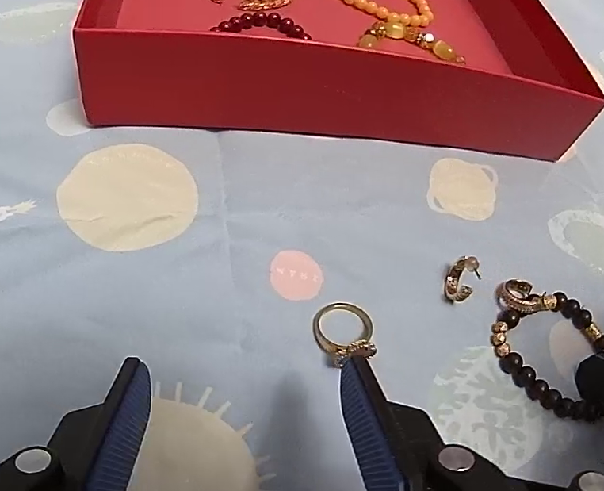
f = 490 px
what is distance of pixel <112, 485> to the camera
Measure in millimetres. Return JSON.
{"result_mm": 80}

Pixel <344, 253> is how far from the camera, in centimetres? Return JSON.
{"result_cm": 18.3}

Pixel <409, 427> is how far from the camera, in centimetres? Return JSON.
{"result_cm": 9.2}

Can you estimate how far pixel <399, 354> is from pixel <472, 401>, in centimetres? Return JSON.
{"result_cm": 3.4}

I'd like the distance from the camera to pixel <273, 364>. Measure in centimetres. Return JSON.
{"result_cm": 15.6}

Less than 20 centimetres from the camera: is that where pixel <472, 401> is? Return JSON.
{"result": true}

